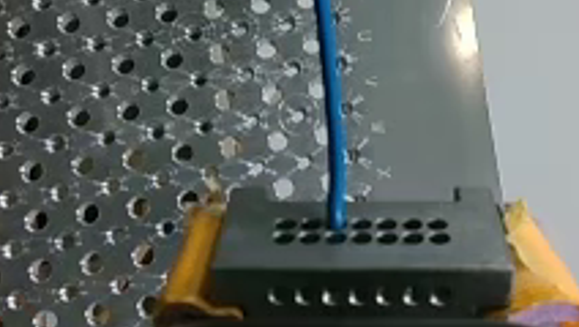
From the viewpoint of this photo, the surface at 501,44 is 0.368 metres away.
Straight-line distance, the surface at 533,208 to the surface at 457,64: 0.075 metres.
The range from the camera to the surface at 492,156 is 0.349 metres.
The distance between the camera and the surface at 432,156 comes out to 0.348 metres.
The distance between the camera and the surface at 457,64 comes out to 0.352 metres.
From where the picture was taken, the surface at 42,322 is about 0.338 metres away.
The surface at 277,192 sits 0.346 metres from the camera.
